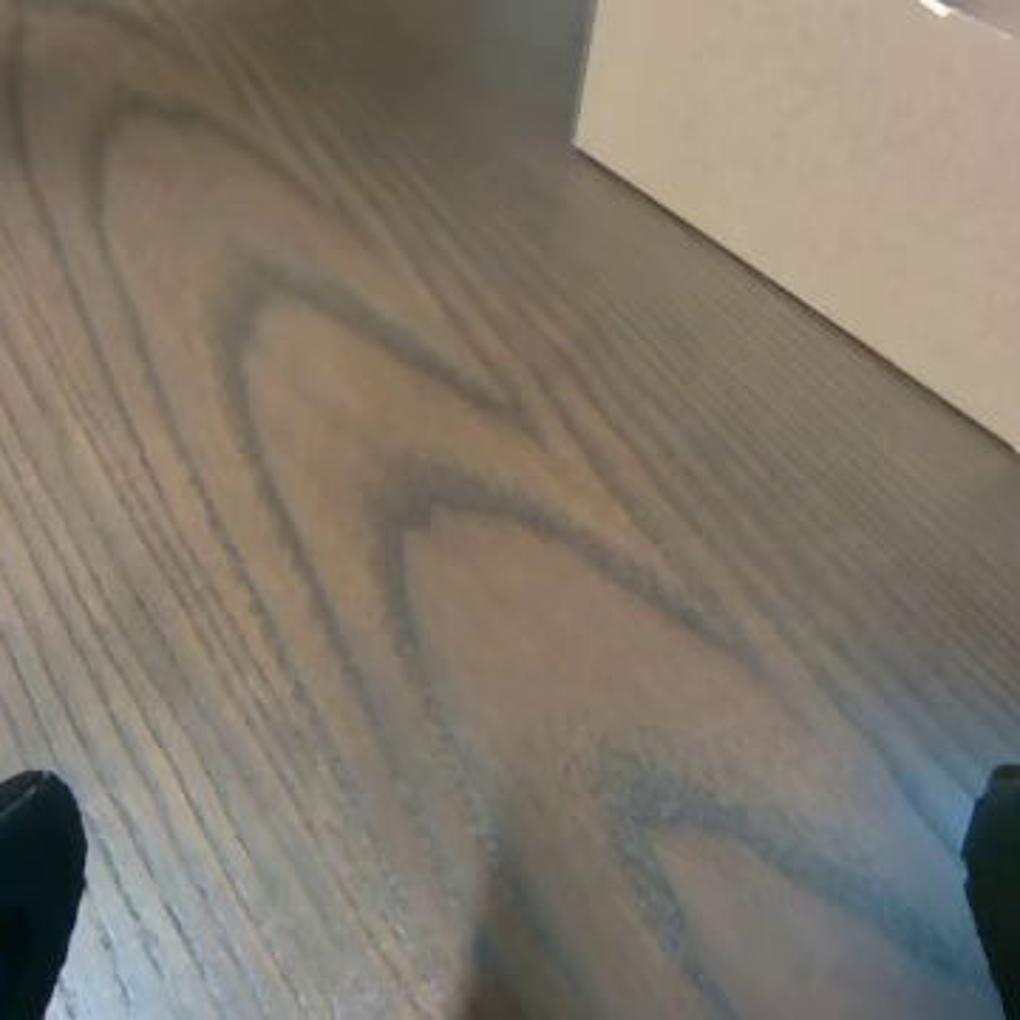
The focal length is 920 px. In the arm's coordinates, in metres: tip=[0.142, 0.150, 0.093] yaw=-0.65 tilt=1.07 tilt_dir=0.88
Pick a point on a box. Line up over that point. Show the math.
Box: at (984, 165)
Going straight down, the gripper lands at: (476, 1002)
Gap right in the image ≈ 0.115 m
Gap up in the image ≈ 0.171 m
Image right, in the arm's axes = (cos(yaw), sin(yaw)) = (cos(-0.65), sin(-0.65)) = (0.796, -0.605)
Image up, in the arm's axes = (-sin(yaw), cos(yaw)) = (0.605, 0.796)
Move = gap right × image right + gap up × image up = 0.115 × (0.796, -0.605) + 0.171 × (0.605, 0.796) = (0.195, 0.067) m
Target = tip + move = (0.142, 0.150) + (0.195, 0.067) = (0.337, 0.217) m
Length of the move = √(0.195² + 0.067²) = 0.206 m
Already lined up (within 0.02 m)? 0.206 ≥ 0.02, so no
